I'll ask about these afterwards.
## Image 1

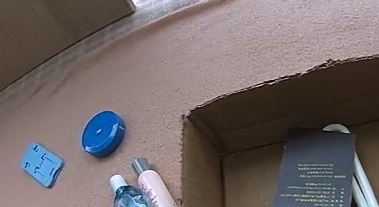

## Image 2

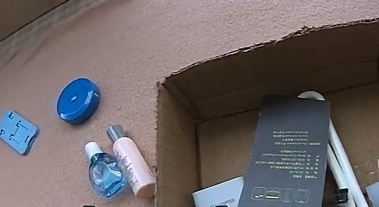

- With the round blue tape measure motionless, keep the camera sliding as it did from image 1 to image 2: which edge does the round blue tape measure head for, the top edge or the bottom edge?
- the top edge
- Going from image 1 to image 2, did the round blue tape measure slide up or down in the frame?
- up
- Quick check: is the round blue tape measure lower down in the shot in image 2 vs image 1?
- no
